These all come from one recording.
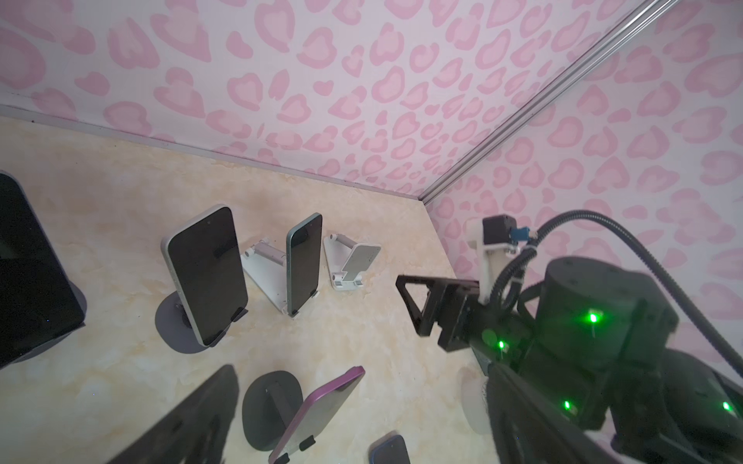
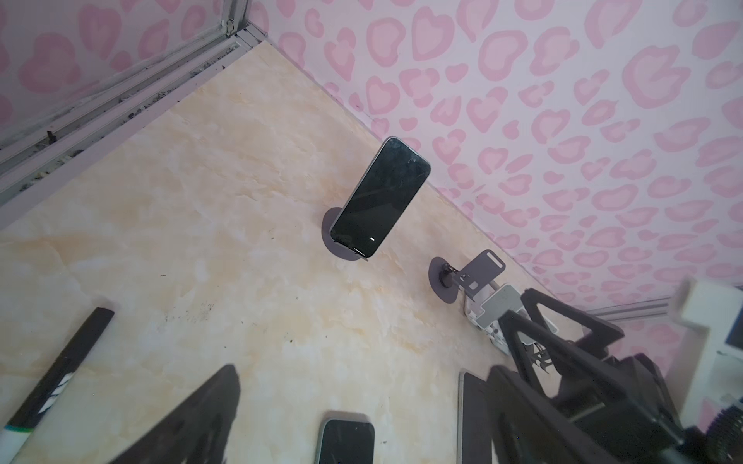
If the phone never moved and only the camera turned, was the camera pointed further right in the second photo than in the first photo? No
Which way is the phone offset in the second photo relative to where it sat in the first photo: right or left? Right
